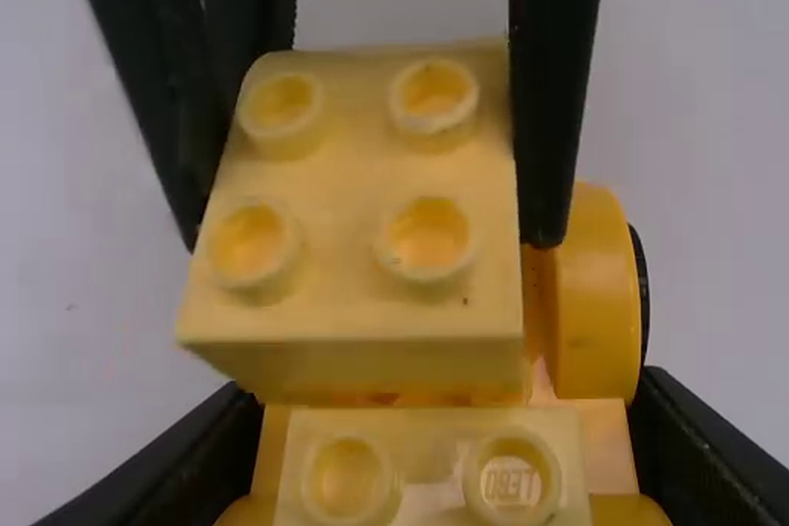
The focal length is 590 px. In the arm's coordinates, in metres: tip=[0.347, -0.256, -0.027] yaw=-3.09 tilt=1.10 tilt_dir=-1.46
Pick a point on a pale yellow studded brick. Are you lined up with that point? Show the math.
Pale yellow studded brick: pixel (430, 479)
Where the gripper would land if it went straight down: (445, 407)
Error right in the image ≈ 0.001 m
Error up in the image ≈ -0.016 m
Image right, in the arm's axes = (cos(yaw), sin(yaw)) = (cos(-3.09), sin(-3.09)) = (-0.999, -0.052)
Image up, in the arm's axes = (-sin(yaw), cos(yaw)) = (0.052, -0.999)
Move = error right × image right + error up × image up = 0.001 × (-0.999, -0.052) + (-0.016) × (0.052, -0.999) = (-0.002, 0.016) m
New position = tip + move = (0.347, -0.256) + (-0.002, 0.016) = (0.345, -0.240) m
Distance to move = √((-0.002)² + 0.016²) = 0.016 m
Lined up (within 0.02 m)? 0.016 < 0.02, so yes
